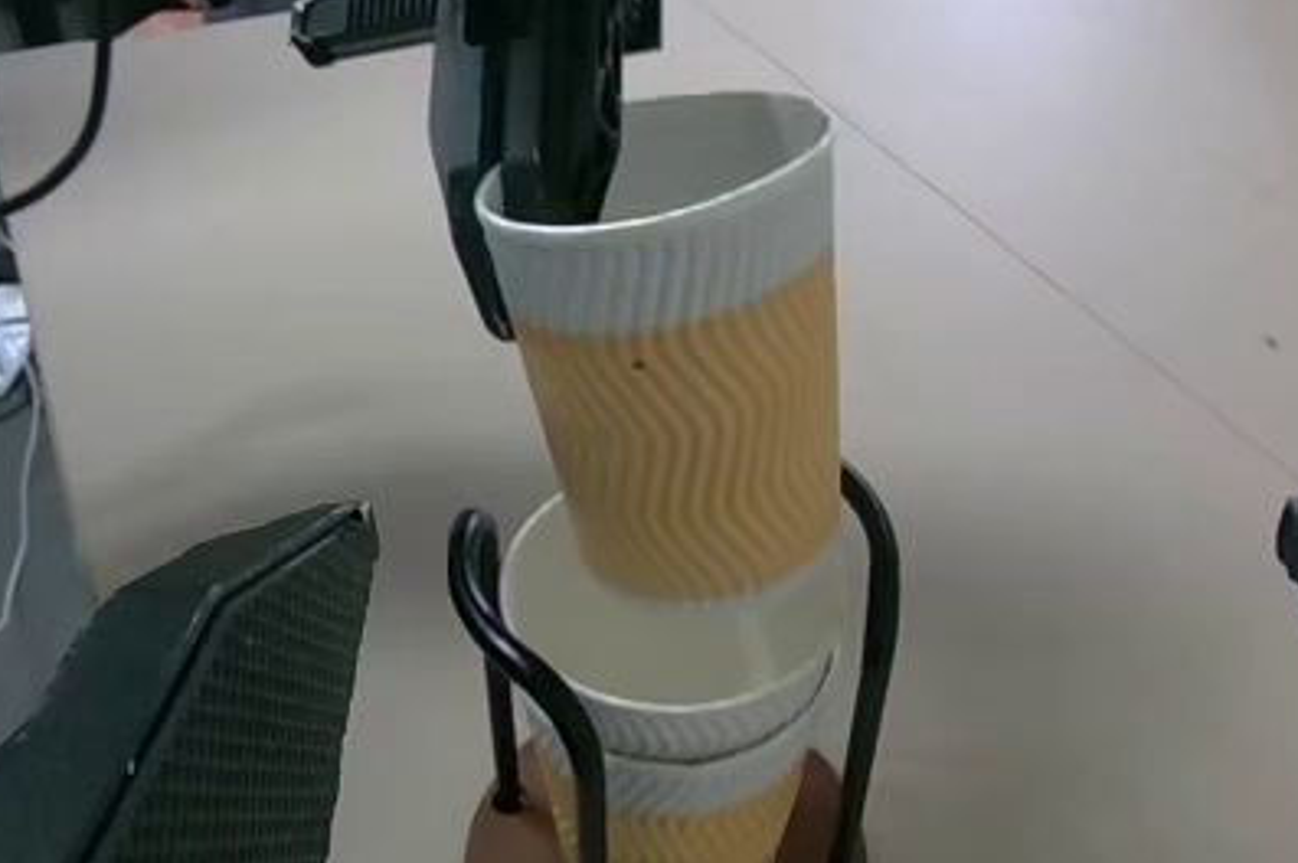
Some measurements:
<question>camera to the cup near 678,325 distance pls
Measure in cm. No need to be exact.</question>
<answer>21</answer>
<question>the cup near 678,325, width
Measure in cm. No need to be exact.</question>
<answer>5</answer>
